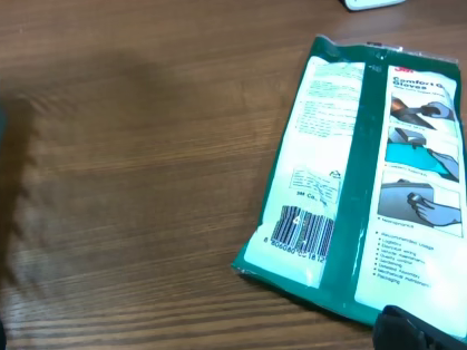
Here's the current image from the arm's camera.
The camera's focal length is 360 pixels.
### Along the gripper's pointing direction, would the teal-edged packet located at <360, 244> lie beyond a 5.1 cm advance?
yes

### Need the left-right offset of the teal-edged packet located at <360, 244> wrt the fingertips.
right 10.7 cm

